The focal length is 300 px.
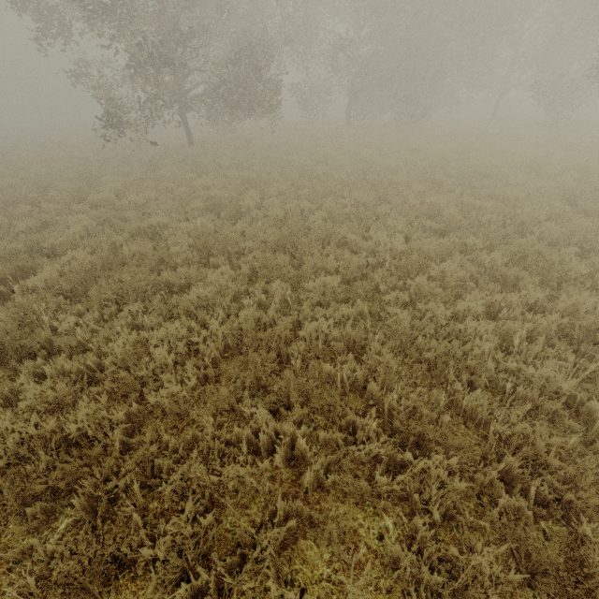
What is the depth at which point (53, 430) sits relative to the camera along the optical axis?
3.50 m

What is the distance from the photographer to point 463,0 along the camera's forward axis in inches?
720

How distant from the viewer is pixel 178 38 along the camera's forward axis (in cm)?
1380

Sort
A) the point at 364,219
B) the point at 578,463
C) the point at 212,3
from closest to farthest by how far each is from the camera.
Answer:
the point at 578,463, the point at 364,219, the point at 212,3

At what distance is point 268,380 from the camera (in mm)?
3998

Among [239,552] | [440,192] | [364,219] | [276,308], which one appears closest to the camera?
[239,552]

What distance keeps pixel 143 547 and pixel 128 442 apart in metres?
1.33

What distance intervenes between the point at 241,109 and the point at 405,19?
11827mm

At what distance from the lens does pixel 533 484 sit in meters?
2.84

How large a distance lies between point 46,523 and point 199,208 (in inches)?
328

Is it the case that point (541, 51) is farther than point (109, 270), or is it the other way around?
point (541, 51)

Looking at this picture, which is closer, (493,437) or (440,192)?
(493,437)

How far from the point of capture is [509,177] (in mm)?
10930

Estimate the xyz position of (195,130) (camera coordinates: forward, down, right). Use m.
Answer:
(28.34, -15.99, -9.88)

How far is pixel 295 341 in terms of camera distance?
16.2 ft

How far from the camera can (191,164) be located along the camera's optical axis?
14.4 meters

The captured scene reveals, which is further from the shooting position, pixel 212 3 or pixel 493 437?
pixel 212 3

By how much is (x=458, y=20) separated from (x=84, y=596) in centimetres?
3049

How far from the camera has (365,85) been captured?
22.8 metres

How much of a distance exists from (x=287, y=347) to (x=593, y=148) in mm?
19052

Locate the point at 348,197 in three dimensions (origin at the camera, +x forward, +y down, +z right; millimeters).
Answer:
(10414, -3564, 1709)

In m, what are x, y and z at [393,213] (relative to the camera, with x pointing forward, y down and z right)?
(8.39, -2.40, 2.64)
